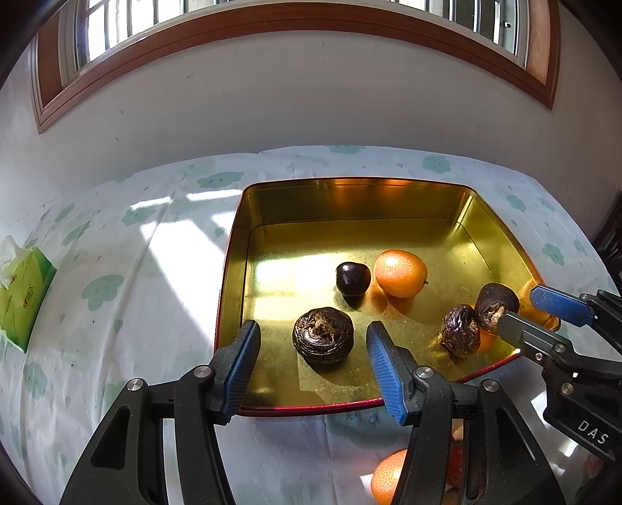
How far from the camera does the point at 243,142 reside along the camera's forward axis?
1.498 feet

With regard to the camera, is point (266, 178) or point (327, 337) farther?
point (266, 178)

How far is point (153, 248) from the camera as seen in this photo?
0.216 metres

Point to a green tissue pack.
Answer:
(23,291)

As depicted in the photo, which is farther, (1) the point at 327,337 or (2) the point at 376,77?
(2) the point at 376,77

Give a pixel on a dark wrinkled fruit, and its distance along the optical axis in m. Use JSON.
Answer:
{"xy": [322, 340], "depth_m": 0.133}

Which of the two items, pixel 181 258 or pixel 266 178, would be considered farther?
pixel 266 178

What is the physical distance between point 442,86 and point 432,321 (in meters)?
0.524

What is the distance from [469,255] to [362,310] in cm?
13.8

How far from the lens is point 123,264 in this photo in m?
0.200

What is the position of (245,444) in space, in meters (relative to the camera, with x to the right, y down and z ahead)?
(-0.040, 0.109, 0.109)

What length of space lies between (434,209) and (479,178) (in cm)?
21.1

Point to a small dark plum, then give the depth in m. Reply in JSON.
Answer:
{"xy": [352, 277], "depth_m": 0.167}

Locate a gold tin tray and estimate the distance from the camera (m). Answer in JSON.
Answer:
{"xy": [350, 201], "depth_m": 0.222}

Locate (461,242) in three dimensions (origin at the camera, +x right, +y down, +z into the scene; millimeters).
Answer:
(161, -21, 221)

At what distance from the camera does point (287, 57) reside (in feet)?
1.082

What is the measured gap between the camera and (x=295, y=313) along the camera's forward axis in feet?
0.557

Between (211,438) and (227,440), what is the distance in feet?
0.296

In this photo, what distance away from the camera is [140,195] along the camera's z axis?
28.8 centimetres

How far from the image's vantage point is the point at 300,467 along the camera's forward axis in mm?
101

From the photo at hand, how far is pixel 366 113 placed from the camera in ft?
1.401
